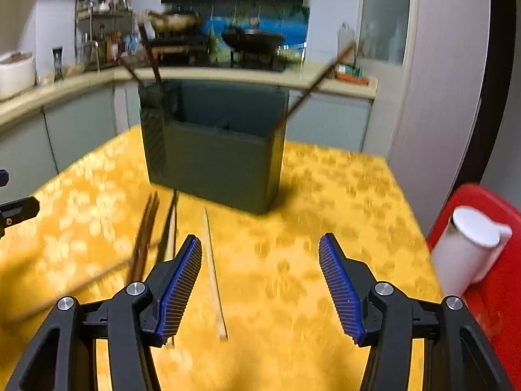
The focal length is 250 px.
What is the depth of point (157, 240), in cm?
29.0
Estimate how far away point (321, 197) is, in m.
0.40
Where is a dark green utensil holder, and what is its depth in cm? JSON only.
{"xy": [208, 144], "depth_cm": 31.9}
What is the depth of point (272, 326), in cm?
20.6
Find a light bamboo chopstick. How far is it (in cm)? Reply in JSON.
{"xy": [222, 332], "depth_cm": 19.4}
